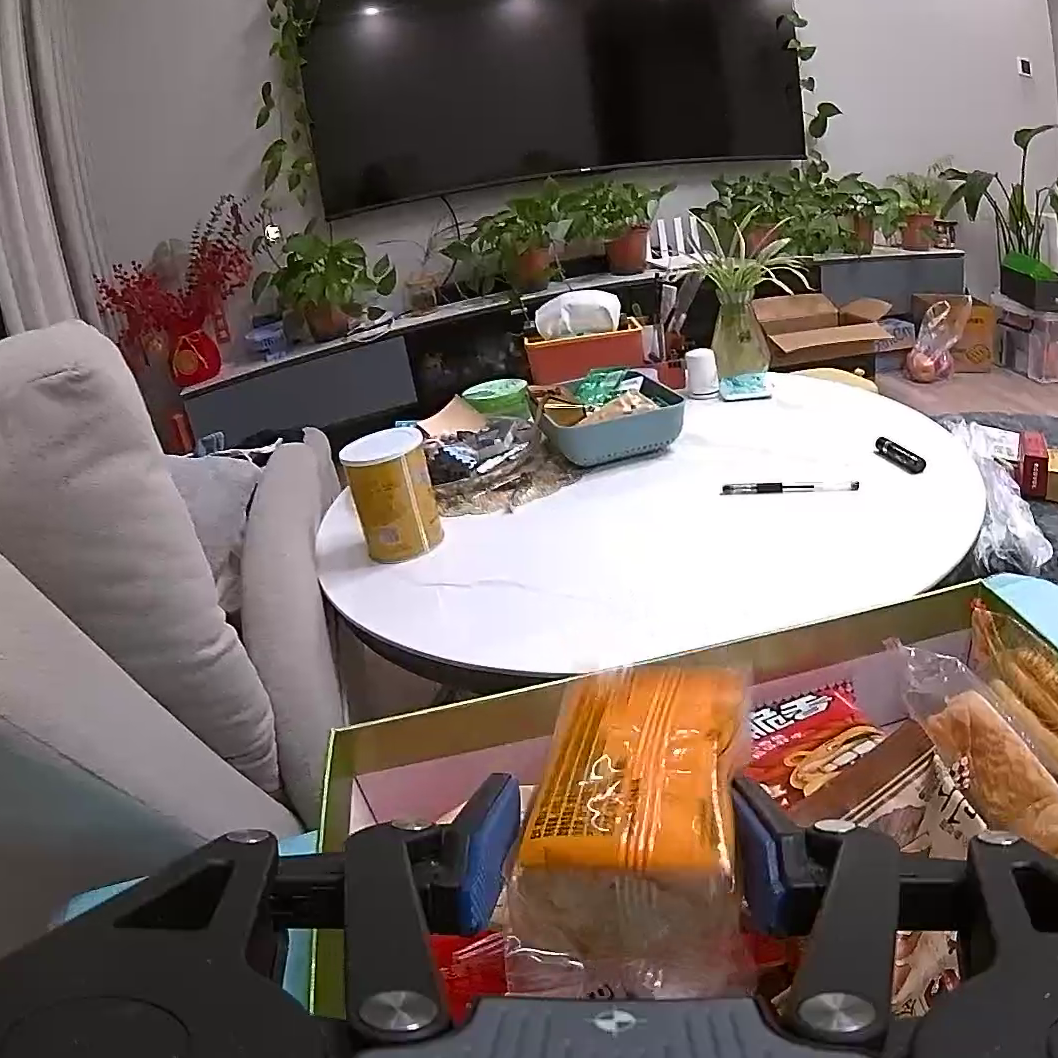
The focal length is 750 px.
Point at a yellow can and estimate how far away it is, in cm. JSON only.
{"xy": [390, 499], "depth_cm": 69.1}
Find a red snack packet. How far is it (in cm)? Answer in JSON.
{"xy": [806, 738], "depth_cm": 24.6}
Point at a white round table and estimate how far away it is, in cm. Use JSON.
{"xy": [667, 590], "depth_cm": 61.8}
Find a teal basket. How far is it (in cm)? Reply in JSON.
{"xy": [610, 428], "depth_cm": 82.9}
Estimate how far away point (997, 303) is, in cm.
223.3
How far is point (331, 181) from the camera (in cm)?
179.7
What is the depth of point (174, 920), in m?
0.076
